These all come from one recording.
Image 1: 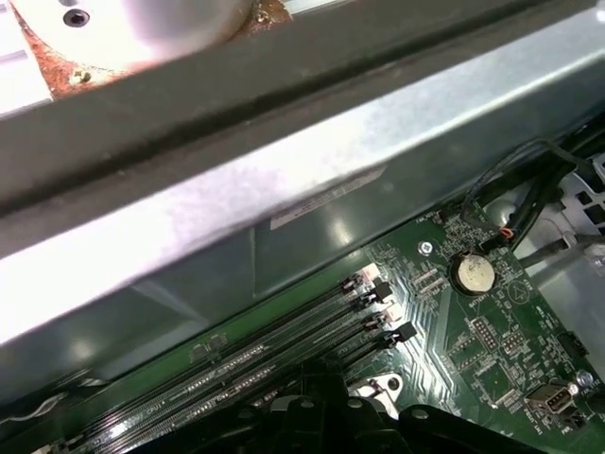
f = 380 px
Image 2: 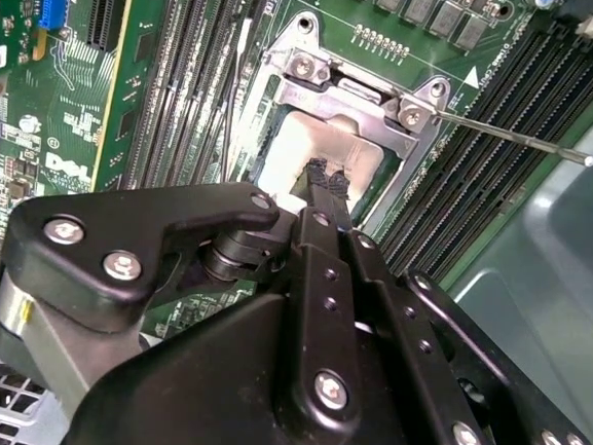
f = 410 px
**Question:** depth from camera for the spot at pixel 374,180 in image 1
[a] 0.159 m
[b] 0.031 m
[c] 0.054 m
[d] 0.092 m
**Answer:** d

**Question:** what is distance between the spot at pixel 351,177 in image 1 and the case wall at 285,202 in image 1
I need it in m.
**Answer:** 0.008 m

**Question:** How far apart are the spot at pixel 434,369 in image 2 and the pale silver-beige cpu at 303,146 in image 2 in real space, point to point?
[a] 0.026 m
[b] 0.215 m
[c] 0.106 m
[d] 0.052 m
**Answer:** c

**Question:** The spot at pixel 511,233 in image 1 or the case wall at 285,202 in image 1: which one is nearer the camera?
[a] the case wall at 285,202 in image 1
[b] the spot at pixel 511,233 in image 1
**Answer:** a

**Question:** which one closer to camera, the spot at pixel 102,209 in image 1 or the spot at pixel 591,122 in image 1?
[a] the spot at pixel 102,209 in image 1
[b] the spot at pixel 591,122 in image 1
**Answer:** a

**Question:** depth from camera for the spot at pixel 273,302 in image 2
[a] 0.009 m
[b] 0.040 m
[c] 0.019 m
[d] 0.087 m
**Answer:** d

